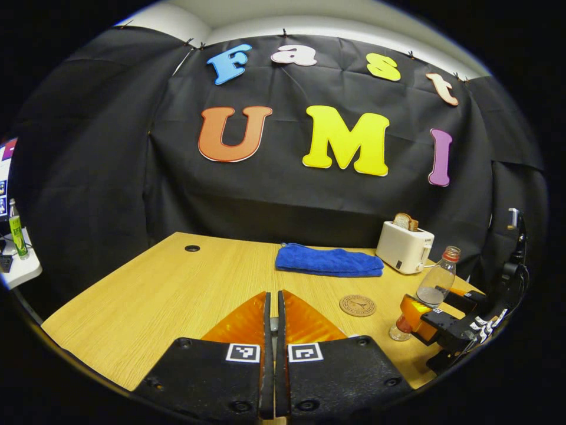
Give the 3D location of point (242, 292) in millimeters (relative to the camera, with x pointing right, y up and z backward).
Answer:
(-87, -194, -364)

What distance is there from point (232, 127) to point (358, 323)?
791 mm

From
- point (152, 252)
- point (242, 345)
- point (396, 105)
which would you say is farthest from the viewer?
point (396, 105)

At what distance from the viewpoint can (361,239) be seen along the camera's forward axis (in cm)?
67.8

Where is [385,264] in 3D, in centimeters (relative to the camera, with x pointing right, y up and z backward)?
(35.7, -20.2, -56.0)

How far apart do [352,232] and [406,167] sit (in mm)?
369

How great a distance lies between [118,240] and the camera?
536 mm

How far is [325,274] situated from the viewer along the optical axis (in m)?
0.479

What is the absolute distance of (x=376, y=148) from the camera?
609 millimetres

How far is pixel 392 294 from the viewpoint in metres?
0.383

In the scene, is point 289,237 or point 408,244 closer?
point 408,244

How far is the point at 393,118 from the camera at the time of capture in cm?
58.5

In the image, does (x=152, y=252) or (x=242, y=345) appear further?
(x=152, y=252)

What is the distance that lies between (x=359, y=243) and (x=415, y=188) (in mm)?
348

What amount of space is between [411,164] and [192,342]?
0.818m

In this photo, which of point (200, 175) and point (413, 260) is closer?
point (413, 260)

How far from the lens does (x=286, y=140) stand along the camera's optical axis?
2.095 feet

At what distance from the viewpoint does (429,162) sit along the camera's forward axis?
1.886 ft

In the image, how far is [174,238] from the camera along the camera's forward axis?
60.3cm

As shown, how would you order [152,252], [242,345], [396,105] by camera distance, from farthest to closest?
[396,105] > [152,252] > [242,345]

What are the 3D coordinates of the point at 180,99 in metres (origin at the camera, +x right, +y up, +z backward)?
(-0.458, 0.587, -0.613)

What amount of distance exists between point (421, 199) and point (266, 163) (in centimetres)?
63.8

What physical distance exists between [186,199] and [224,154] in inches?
9.83
